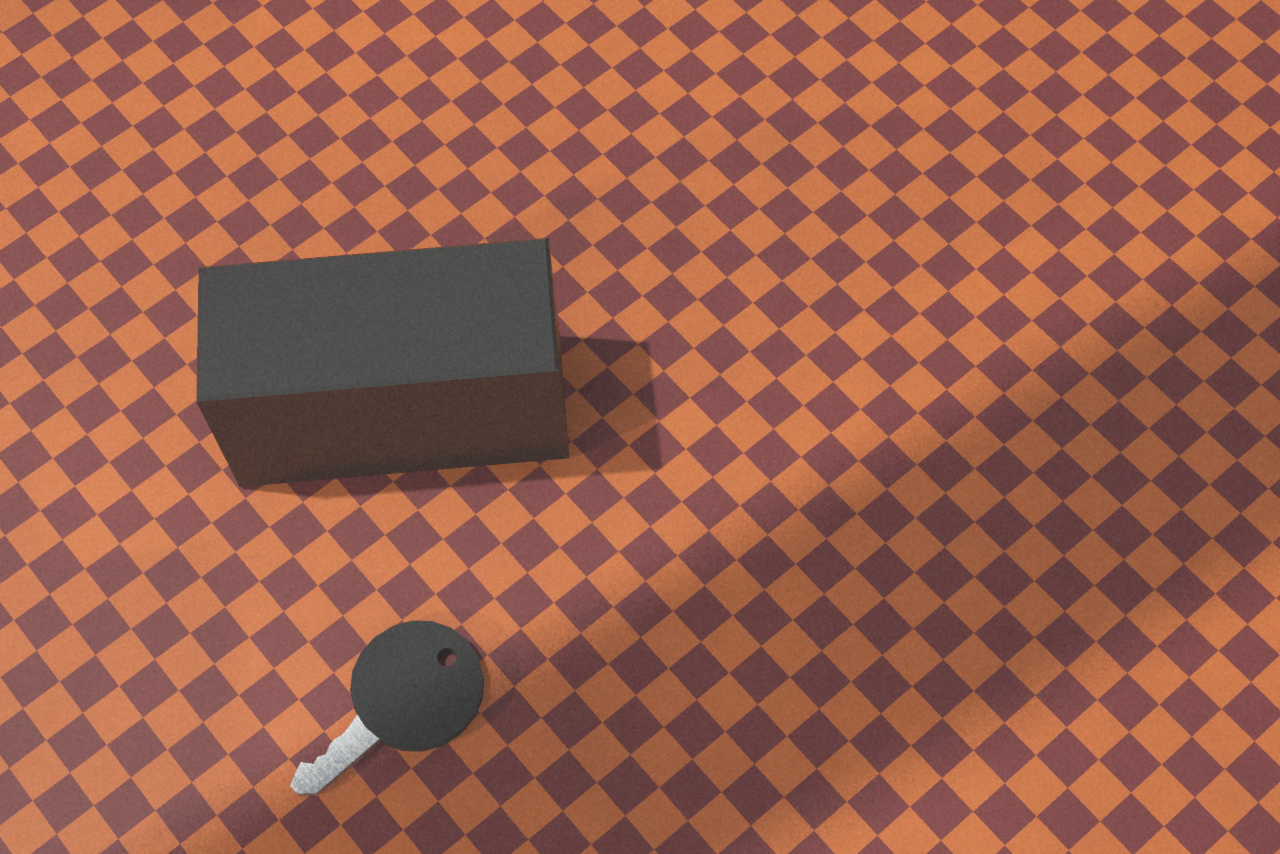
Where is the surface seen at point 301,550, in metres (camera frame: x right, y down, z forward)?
(-0.072, 0.026, 0.401)

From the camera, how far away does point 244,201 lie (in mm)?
440

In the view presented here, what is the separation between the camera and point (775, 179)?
44.0 cm

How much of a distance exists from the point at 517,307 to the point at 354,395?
0.037 metres

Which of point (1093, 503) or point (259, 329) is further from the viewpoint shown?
point (1093, 503)

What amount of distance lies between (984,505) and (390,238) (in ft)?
0.486

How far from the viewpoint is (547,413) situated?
388mm

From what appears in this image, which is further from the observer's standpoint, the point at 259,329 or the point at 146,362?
the point at 146,362

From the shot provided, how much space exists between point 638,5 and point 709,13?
0.69 inches

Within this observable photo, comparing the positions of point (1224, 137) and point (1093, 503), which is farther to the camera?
point (1224, 137)

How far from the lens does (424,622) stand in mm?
391

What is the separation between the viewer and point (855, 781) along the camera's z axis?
1.239ft

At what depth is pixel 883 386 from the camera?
0.416 metres

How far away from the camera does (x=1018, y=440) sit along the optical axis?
16.14 inches

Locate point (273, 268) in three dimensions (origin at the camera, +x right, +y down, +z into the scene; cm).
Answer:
(-7.4, -3.2, 38.2)

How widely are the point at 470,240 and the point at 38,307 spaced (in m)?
0.099

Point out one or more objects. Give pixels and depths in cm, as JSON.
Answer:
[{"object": "box", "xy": [382, 362], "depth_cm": 37.2}]

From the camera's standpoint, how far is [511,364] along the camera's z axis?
0.372 metres
